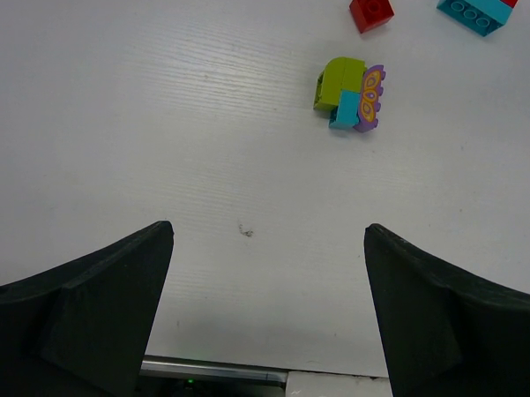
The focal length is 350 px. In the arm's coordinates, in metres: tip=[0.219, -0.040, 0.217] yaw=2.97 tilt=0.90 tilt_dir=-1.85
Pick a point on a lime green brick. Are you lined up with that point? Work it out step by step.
Lime green brick: pixel (355, 68)
Spot straight below the gripper: (249, 209)
Error right in the picture ≈ 0.099 m
Error up in the picture ≈ 0.135 m
Picture right, in the arm's axes = (cos(yaw), sin(yaw)) = (cos(2.97), sin(2.97)) = (-0.985, 0.171)
Picture up, in the arm's axes = (-sin(yaw), cos(yaw)) = (-0.171, -0.985)
Move = error right · picture right + error up · picture up = 0.099 · (-0.985, 0.171) + 0.135 · (-0.171, -0.985) = (-0.121, -0.116) m
Goal = tip + move = (0.219, -0.040) + (-0.121, -0.116) = (0.098, -0.156) m
Length of the move = √((-0.121)² + (-0.116)²) = 0.168 m
Lined up (within 0.02 m)? 0.168 ≥ 0.02, so no
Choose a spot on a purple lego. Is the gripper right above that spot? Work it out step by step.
Purple lego: pixel (371, 92)
Spot straight below the gripper: (249, 209)
Error right in the picture ≈ 0.115 m
Error up in the picture ≈ 0.113 m
Picture right, in the arm's axes = (cos(yaw), sin(yaw)) = (cos(2.97), sin(2.97)) = (-0.985, 0.171)
Picture up, in the arm's axes = (-sin(yaw), cos(yaw)) = (-0.171, -0.985)
Move = error right · picture right + error up · picture up = 0.115 · (-0.985, 0.171) + 0.113 · (-0.171, -0.985) = (-0.133, -0.092) m
Goal = tip + move = (0.219, -0.040) + (-0.133, -0.092) = (0.086, -0.132) m
Length of the move = √((-0.133)² + (-0.092)²) = 0.162 m
Lined up (within 0.02 m)? 0.162 ≥ 0.02, so no
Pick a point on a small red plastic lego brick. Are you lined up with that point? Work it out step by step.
Small red plastic lego brick: pixel (371, 8)
Spot straight below the gripper: (249, 209)
Error right in the picture ≈ 0.121 m
Error up in the picture ≈ 0.201 m
Picture right, in the arm's axes = (cos(yaw), sin(yaw)) = (cos(2.97), sin(2.97)) = (-0.985, 0.171)
Picture up, in the arm's axes = (-sin(yaw), cos(yaw)) = (-0.171, -0.985)
Move = error right · picture right + error up · picture up = 0.121 · (-0.985, 0.171) + 0.201 · (-0.171, -0.985) = (-0.154, -0.177) m
Goal = tip + move = (0.219, -0.040) + (-0.154, -0.177) = (0.065, -0.217) m
Length of the move = √((-0.154)² + (-0.177)²) = 0.235 m
Lined up (within 0.02 m)? 0.235 ≥ 0.02, so no
